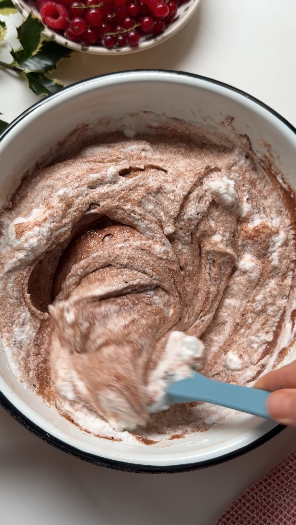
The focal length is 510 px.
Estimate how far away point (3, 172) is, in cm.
33.8
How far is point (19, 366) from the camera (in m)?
0.346
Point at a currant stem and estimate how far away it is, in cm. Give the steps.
Pixel: (124, 30)
Endpoints: (105, 34), (139, 25)
Apparent size = √((139 − 105)² + (34 − 25)²) = 35 px
Physical size ≈ 2.5 cm
Distance from the camera = focal length × physical size ÷ apparent size = 510 × 2.5 ÷ 35 = 36.4 cm
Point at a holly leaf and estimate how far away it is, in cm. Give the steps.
Pixel: (45, 58)
Endpoints: (22, 68), (69, 49)
Apparent size = √((69 − 22)² + (68 − 49)²) = 51 px
Physical size ≈ 3.8 cm
Distance from the camera = focal length × physical size ÷ apparent size = 510 × 3.8 ÷ 51 = 38.0 cm
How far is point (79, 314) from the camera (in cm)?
35.2
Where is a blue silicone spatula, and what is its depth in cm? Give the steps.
Pixel: (219, 395)
Endpoints: (170, 386), (265, 402)
Apparent size = √((265 − 170)² + (402 − 386)²) = 96 px
Physical size ≈ 6.0 cm
Distance from the camera = focal length × physical size ÷ apparent size = 510 × 6.0 ÷ 96 = 31.9 cm
